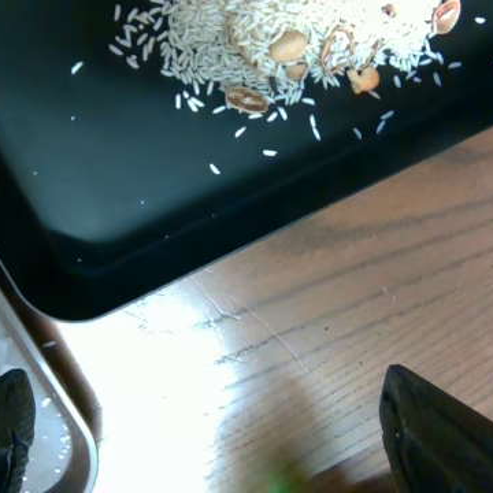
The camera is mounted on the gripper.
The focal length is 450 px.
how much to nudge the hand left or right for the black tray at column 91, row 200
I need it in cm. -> 5.2 centimetres to the left, approximately.
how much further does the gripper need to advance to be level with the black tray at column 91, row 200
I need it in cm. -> I'd say 13.1 centimetres.
